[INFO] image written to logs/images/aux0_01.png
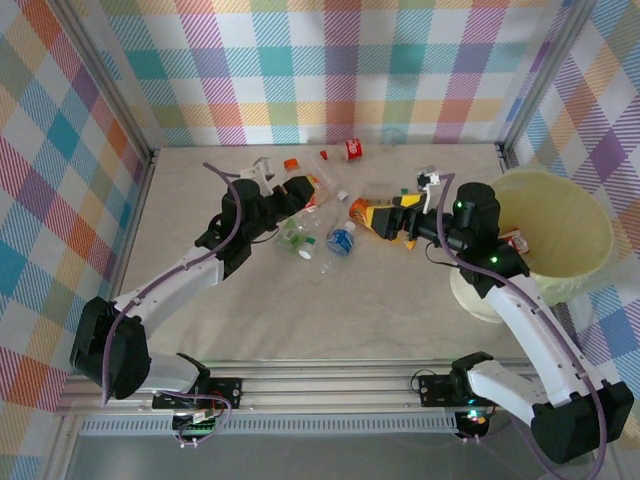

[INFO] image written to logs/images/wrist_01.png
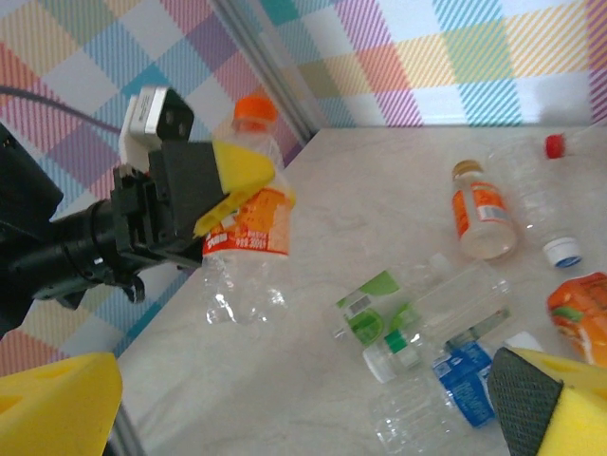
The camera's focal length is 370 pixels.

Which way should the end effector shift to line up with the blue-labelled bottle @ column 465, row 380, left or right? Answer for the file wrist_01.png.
right
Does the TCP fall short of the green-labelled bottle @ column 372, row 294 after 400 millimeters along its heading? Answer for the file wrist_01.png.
nope
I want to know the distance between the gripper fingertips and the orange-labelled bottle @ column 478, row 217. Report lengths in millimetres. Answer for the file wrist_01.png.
385 millimeters
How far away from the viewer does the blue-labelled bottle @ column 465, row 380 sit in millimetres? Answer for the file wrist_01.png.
314 millimeters
